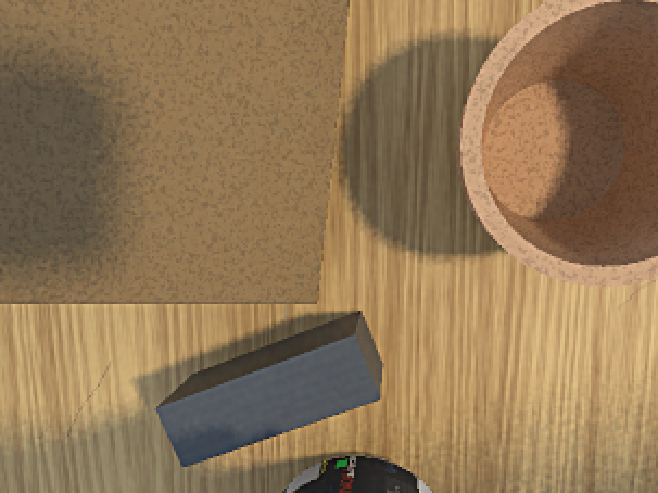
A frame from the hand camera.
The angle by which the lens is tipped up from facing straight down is 8°.
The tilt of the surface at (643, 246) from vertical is 3°.
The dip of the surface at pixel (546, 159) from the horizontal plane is 0°.
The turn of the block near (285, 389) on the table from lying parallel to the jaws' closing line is 23°.
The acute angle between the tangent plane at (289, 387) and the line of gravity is 90°.
